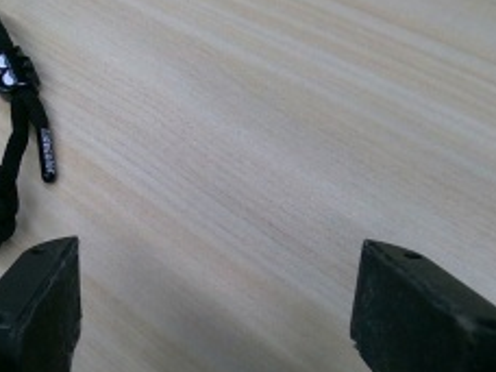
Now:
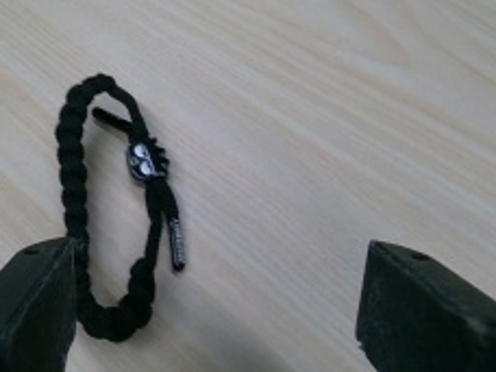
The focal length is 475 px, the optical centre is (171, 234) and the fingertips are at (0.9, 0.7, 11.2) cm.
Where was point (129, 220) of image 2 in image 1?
out of view
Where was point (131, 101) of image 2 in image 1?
out of view
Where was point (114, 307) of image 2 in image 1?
out of view
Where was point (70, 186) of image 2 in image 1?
out of view
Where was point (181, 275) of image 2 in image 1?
[53, 187]
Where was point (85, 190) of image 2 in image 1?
out of view
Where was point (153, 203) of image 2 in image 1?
[18, 114]
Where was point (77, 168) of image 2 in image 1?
out of view
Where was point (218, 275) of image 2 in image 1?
[95, 185]
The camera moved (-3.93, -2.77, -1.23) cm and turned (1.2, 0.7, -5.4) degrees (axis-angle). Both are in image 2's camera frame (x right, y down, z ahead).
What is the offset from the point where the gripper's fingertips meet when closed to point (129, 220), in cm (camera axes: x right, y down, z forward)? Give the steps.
In image 1: out of view, so can't triangulate
Depth by eye ≈ 16.3 cm
Right of the camera = (x - centre x) · depth / focal length = (129 - 171) · 16.3 / 475 = -1.4 cm
Down from the camera = (y - centre y) · depth / focal length = (220 - 234) · 16.3 / 475 = -0.5 cm
From the fingertips = (right, down, depth) - fingertips = (-1.4, -0.5, 16.3) - (0.9, 0.7, 11.2) = (-2.3, -1.2, 5.1) cm
Would closing now pinch that exact spot? no
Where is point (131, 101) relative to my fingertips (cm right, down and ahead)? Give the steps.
In image 1: out of view, so can't triangulate
Depth by eye ≈ 16.4 cm
Right of the camera = (x - centre x) · depth / focal length = (131 - 171) · 16.4 / 475 = -1.4 cm
Down from the camera = (y - centre y) · depth / focal length = (101 - 234) · 16.4 / 475 = -4.6 cm
From the fingertips = (right, down, depth) - fingertips = (-1.4, -4.6, 16.4) - (0.9, 0.7, 11.2) = (-2.3, -5.3, 5.2) cm
Would closing now pinch that exact spot? no
